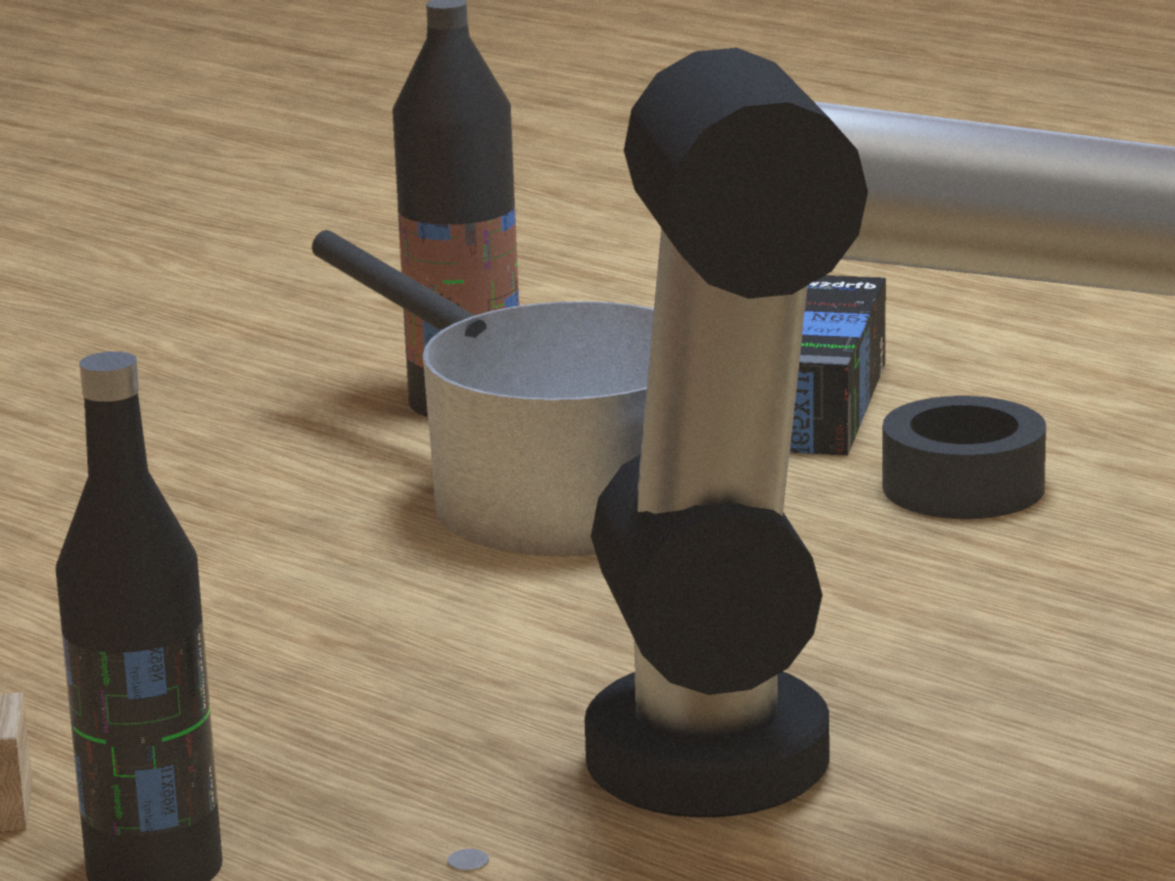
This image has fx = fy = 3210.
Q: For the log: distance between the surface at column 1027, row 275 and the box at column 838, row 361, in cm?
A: About 51 cm, straight-line.
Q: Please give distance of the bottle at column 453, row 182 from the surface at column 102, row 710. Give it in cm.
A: roughly 73 cm
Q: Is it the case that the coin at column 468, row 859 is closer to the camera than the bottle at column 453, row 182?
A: Yes
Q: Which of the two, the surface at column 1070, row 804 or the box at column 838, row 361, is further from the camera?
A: That's the box at column 838, row 361.
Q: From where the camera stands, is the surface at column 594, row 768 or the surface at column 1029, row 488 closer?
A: The surface at column 594, row 768 is nearer the lens.
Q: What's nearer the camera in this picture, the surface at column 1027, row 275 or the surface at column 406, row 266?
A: That would be the surface at column 1027, row 275.
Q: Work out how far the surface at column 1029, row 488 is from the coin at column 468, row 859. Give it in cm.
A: I get 61 cm.
